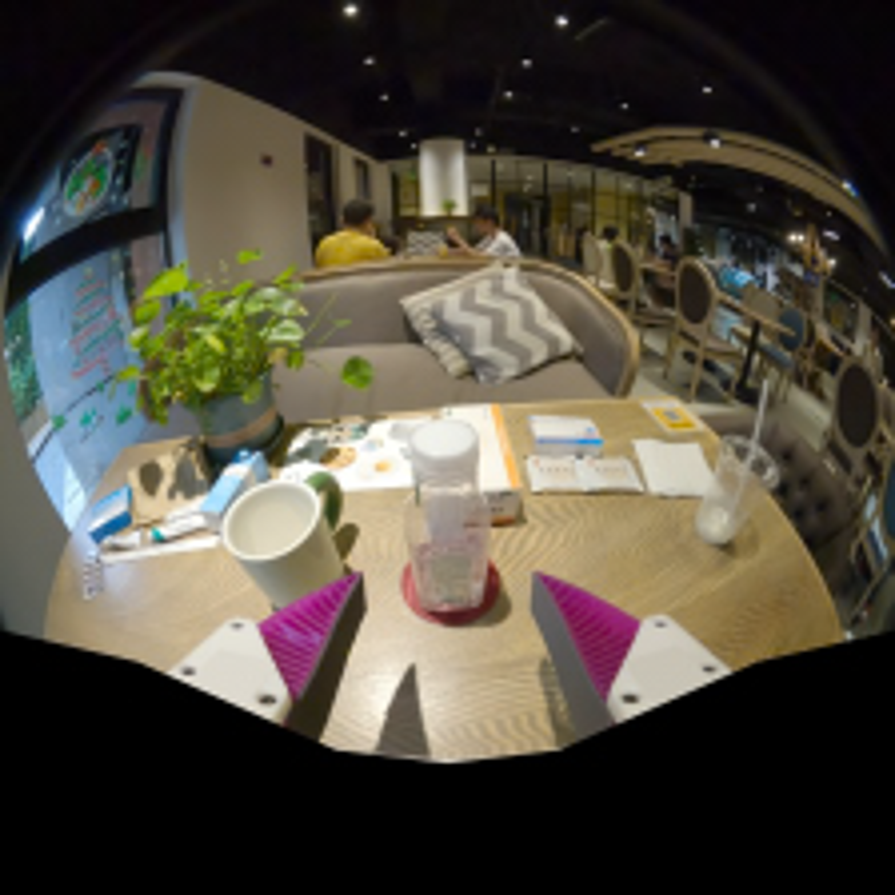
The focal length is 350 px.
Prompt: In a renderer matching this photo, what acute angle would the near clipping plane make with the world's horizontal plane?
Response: 52 degrees.

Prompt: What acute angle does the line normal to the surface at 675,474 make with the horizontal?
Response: 89 degrees.

